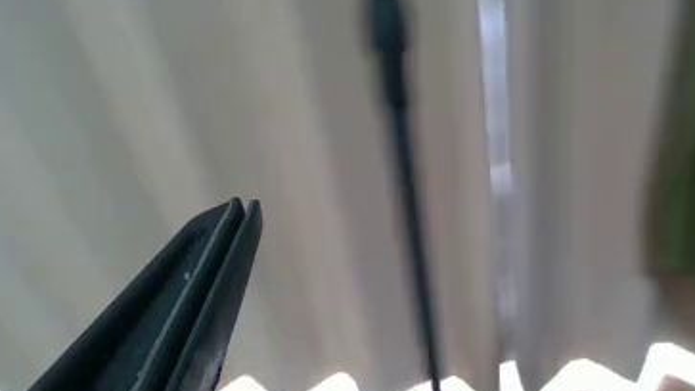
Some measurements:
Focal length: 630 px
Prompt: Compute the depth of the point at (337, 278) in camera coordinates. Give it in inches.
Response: 37.8 in.

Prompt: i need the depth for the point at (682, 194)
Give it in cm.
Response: 83.0 cm.

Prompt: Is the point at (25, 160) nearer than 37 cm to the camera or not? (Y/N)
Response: N.

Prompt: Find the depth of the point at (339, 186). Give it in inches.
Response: 33.6 in.

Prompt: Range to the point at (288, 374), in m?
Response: 1.115 m.

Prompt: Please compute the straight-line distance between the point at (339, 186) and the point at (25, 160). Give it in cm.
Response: 41.2 cm.

